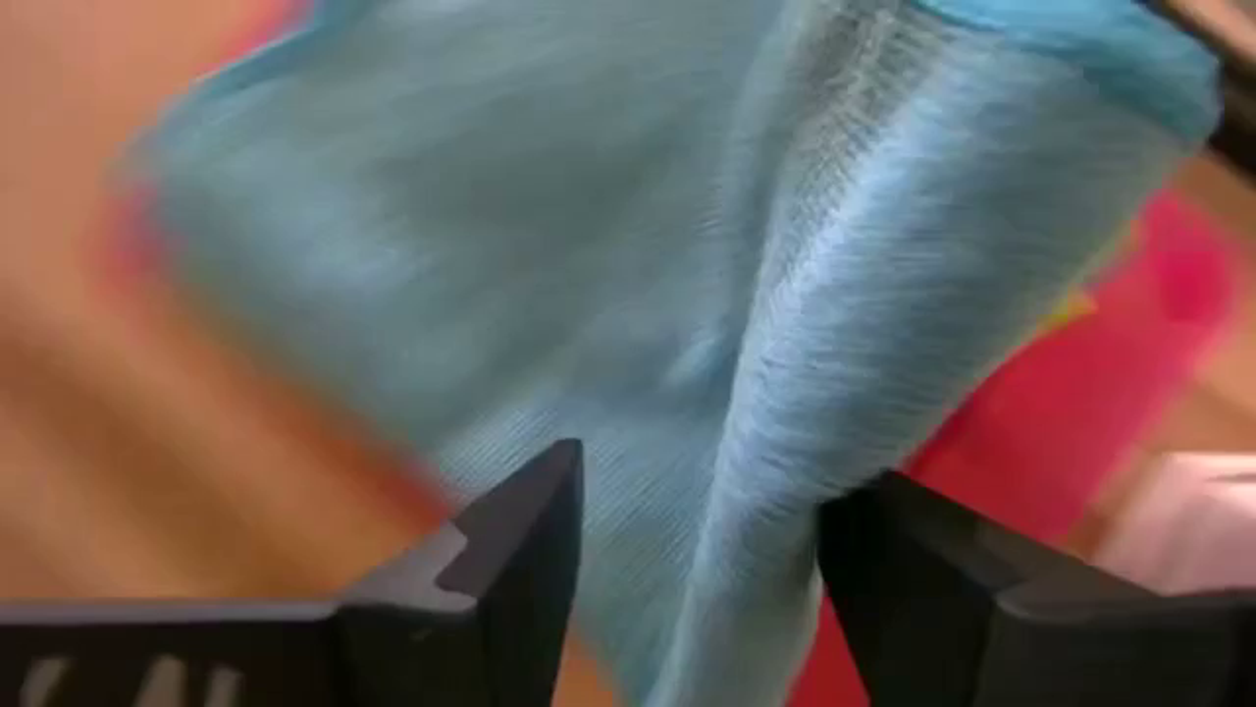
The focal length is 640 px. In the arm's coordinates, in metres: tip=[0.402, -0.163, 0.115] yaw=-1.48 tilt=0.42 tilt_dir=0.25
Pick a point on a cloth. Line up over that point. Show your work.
Cloth: at (681, 232)
Going straight down, the gripper lands at: (690, 425)
Gap right in the picture ≈ -0.002 m
Gap up in the picture ≈ 0.064 m
Picture right, in the arm's axes = (cos(yaw), sin(yaw)) = (cos(-1.48), sin(-1.48)) = (0.091, -0.996)
Picture up, in the arm's axes = (-sin(yaw), cos(yaw)) = (0.996, 0.091)
Move = gap right × picture right + gap up × picture up = -0.002 × (0.091, -0.996) + 0.064 × (0.996, 0.091) = (0.064, 0.008) m
New position = tip + move = (0.402, -0.163) + (0.064, 0.008) = (0.466, -0.155) m
Distance to move = √(0.064² + 0.008²) = 0.064 m
Already lined up (within 0.02 m)? 0.064 ≥ 0.02, so no
